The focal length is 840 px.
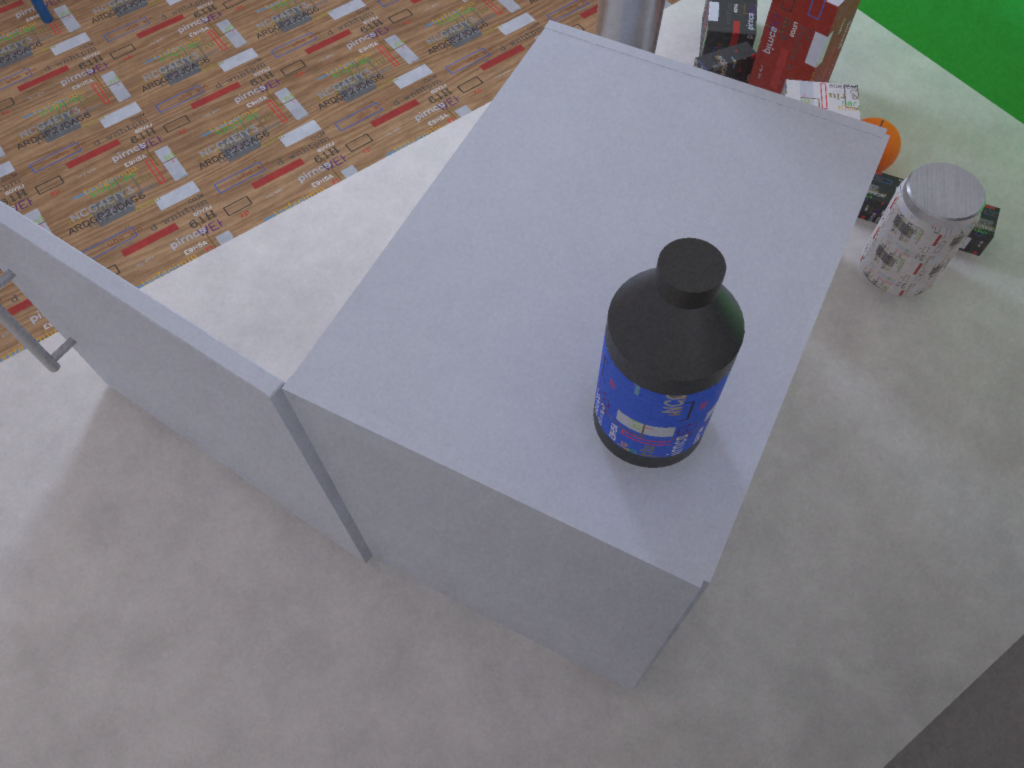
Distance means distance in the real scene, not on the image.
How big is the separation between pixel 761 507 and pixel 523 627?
27.2cm

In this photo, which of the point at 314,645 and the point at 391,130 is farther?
the point at 391,130

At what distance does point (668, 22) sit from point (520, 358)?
861mm

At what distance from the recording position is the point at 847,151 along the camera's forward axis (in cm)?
59.8

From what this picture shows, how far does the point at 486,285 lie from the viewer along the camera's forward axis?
1.795 ft

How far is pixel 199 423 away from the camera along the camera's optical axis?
2.452 feet

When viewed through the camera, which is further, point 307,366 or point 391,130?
point 391,130

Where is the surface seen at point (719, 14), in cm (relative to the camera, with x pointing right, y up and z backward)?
(26.8, 47.8, -108.1)

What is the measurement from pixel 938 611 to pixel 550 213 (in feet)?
1.779

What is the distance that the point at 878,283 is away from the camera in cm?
95.1

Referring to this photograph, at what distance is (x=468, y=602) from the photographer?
2.549ft

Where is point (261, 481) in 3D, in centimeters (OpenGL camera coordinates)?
(-24.0, -9.3, -79.9)

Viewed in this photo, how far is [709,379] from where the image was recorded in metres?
0.397

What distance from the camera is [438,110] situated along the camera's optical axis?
6.631 ft

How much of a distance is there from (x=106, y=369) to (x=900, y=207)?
2.712 feet

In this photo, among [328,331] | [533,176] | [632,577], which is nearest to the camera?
[632,577]

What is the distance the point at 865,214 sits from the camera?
100.3 cm

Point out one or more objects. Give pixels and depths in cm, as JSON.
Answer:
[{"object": "jar", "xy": [922, 228], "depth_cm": 85.8}]
